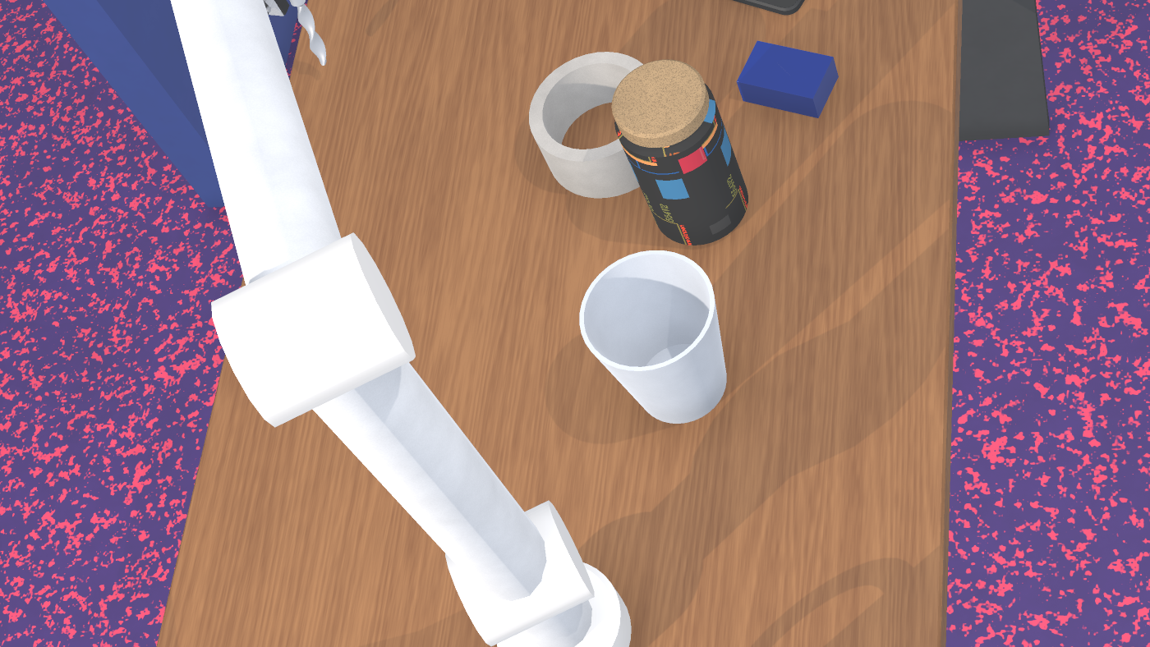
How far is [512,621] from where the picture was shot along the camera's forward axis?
3.615 ft

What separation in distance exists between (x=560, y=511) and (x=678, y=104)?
0.920 ft

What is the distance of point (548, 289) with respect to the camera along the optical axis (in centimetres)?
135.3

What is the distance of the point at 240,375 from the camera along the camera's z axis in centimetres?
80.7

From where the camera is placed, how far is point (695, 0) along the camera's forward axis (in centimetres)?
144.9

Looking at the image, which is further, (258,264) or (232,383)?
(232,383)

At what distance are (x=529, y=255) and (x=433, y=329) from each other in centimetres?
8.8

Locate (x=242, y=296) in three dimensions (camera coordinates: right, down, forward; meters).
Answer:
(-0.144, -0.012, 0.819)

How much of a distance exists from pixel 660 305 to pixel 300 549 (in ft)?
0.986

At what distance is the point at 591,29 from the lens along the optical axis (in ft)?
4.799

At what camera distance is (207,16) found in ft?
3.201

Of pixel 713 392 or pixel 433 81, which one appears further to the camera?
pixel 433 81

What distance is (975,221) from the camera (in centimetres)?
231.9

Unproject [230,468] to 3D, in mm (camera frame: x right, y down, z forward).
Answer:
(-246, 104, 1352)

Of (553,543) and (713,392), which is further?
(713,392)

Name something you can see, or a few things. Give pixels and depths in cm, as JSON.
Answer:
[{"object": "cup", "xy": [655, 329], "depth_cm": 128.0}]

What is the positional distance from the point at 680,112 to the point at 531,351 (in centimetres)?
21.3

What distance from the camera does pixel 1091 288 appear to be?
2.230 m
